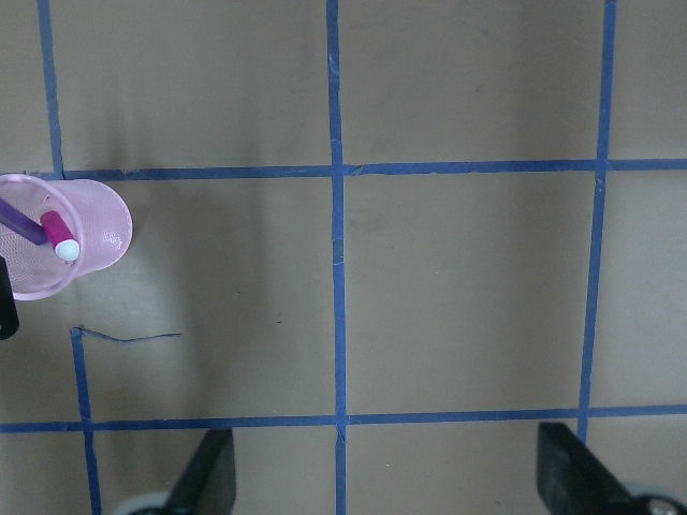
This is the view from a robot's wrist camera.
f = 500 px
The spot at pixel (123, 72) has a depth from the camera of 43 cm.
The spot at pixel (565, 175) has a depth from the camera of 45 cm.
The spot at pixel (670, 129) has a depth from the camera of 45 cm.
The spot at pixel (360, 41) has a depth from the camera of 43 cm.
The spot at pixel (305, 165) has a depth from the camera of 45 cm.
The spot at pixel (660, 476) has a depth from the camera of 51 cm.
